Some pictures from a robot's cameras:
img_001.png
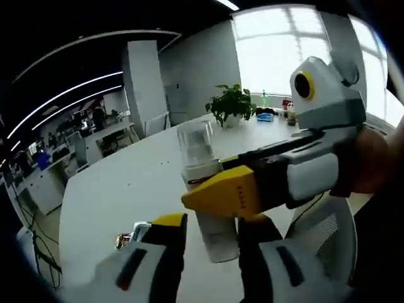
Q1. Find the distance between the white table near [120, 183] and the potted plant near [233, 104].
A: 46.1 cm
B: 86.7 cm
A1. B

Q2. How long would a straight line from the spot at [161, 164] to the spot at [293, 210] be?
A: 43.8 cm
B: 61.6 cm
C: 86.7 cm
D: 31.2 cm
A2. B

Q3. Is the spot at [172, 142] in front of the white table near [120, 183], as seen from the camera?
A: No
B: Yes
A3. A

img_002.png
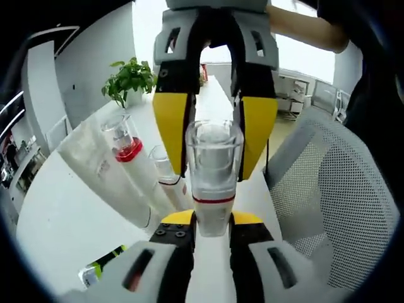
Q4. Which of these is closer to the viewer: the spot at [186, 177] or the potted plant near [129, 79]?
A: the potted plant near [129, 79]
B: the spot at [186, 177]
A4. B

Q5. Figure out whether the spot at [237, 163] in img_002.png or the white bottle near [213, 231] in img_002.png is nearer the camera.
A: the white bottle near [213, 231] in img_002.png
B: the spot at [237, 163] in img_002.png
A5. B

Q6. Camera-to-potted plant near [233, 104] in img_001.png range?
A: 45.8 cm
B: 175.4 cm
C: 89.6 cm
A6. C

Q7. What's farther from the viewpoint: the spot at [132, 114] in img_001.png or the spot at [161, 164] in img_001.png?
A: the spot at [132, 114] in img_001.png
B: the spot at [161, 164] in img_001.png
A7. A

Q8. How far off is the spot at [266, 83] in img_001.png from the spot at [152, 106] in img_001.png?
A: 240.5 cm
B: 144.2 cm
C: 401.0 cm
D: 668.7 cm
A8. A

